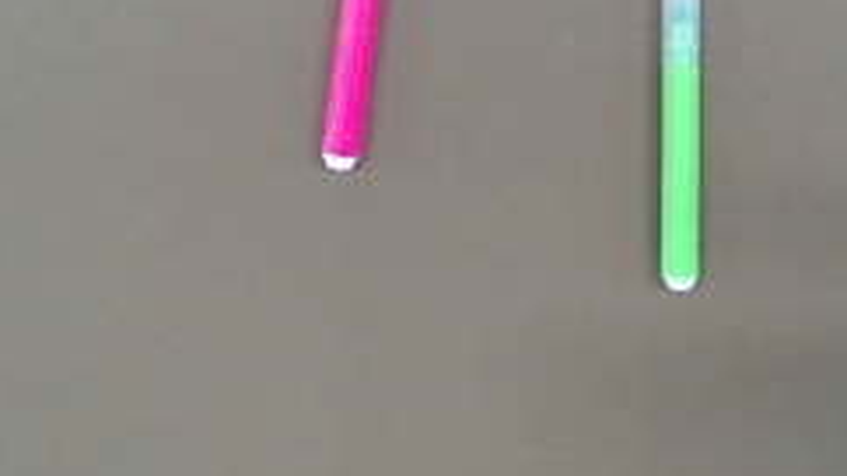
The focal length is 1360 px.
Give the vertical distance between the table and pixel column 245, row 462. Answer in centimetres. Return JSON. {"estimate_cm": 0.0}
